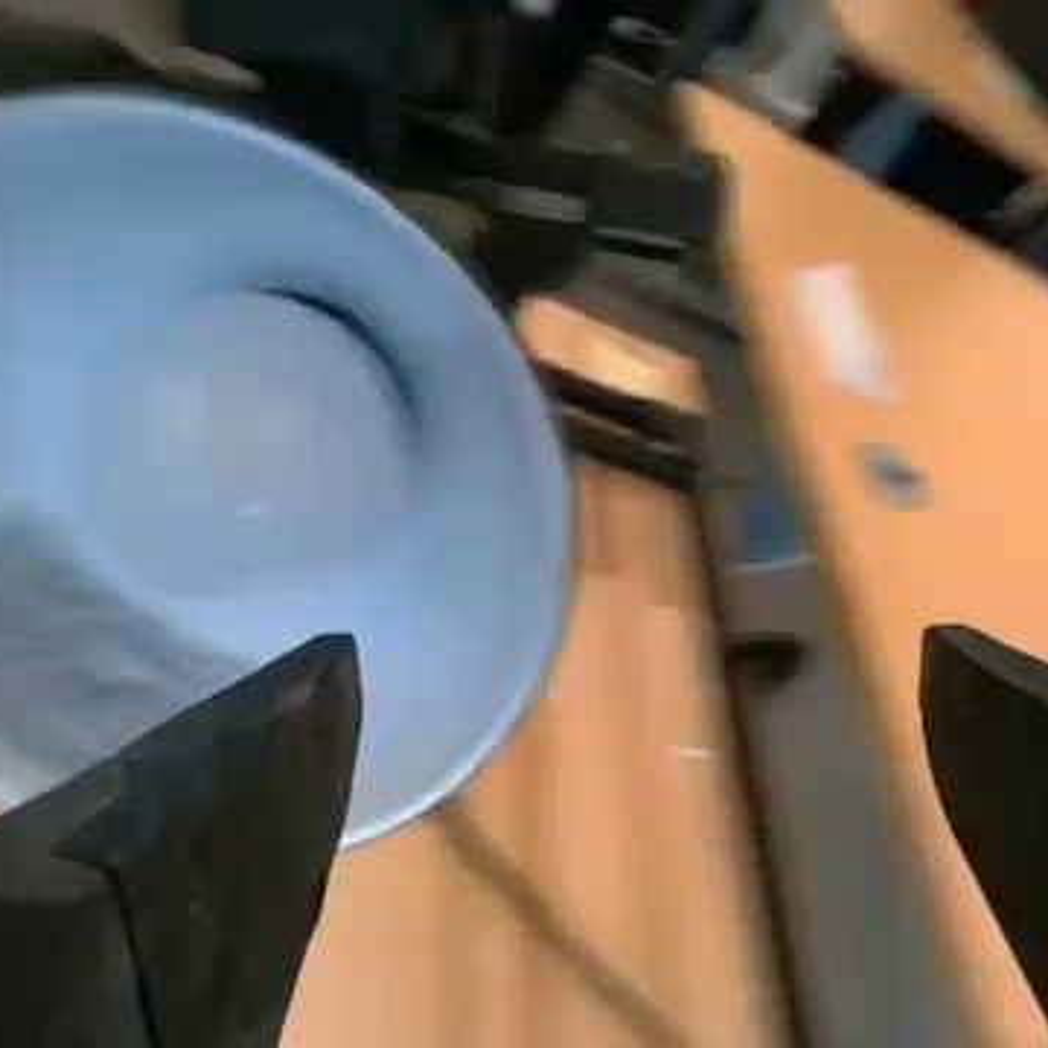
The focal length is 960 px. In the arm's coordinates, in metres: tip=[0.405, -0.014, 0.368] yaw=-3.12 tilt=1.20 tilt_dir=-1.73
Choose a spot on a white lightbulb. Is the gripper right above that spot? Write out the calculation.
White lightbulb: at (237, 432)
Going straight down, the gripper lands: below the image
Gap right in the image ≈ -0.051 m
Gap up in the image ≈ 0.075 m
Image right, in the arm's axes = (cos(yaw), sin(yaw)) = (cos(-3.12), sin(-3.12)) = (-1.000, -0.022)
Image up, in the arm's axes = (-sin(yaw), cos(yaw)) = (0.022, -1.000)
Move = gap right × image right + gap up × image up = -0.051 × (-1.000, -0.022) + 0.075 × (0.022, -1.000) = (0.053, -0.074) m
Target = tip + move = (0.405, -0.014) + (0.053, -0.074) = (0.458, -0.088) m
Distance to move = √(0.053² + (-0.074)²) = 0.091 m
Lined up (within 0.02 m)? 0.091 ≥ 0.02, so no
